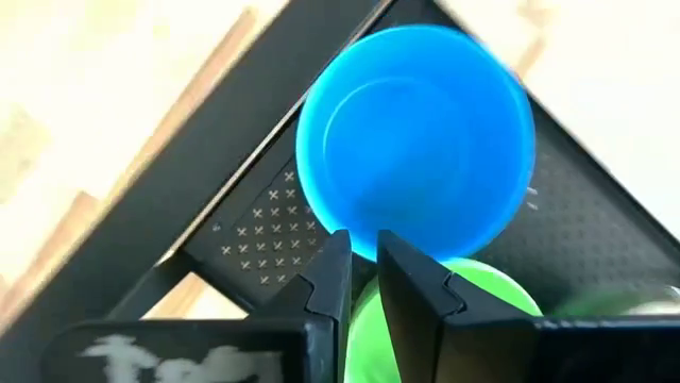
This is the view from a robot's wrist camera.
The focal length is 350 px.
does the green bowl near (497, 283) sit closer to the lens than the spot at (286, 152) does yes
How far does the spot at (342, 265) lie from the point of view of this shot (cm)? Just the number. 8.0
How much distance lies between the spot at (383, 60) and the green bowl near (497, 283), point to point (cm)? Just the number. 13.6
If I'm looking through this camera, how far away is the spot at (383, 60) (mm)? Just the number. 177
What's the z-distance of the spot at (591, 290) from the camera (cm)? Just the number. 25.5
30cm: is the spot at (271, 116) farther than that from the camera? no
